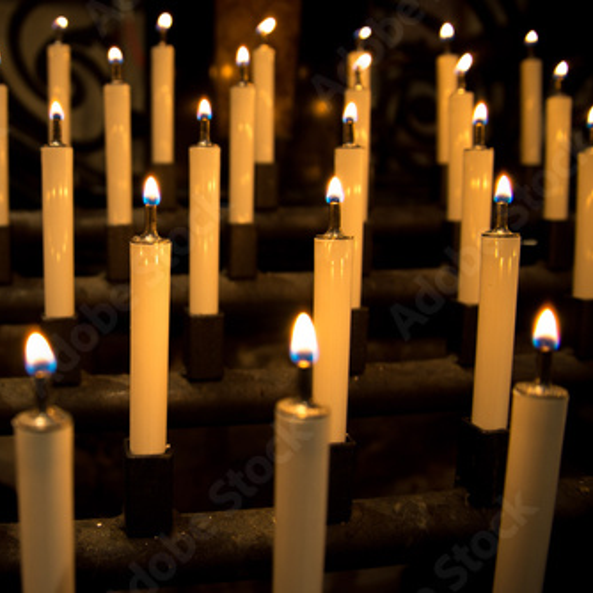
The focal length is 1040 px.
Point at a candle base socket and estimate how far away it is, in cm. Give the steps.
Pixel: (148, 492)
Opposite edges: (148, 455), (148, 537)
Size in pixels = 537 - 455 = 82 px
Physical size: about 4.1 cm
Distance = focal length * physical size / size in pixels = 1040 * 4.1 / 82 = 52.0 cm
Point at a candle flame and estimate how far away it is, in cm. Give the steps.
Pixel: (304, 341)
Opposite edges: (302, 313), (304, 366)
Size in pixels = sqrt((304 - 302)^2 + (366 - 313)^2) = 53 px
Physical size: about 2.1 cm
Distance = focal length * physical size / size in pixels = 1040 * 2.1 / 53 = 41.2 cm
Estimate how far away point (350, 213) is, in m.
0.605
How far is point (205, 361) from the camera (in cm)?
61.8
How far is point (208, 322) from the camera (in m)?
0.607
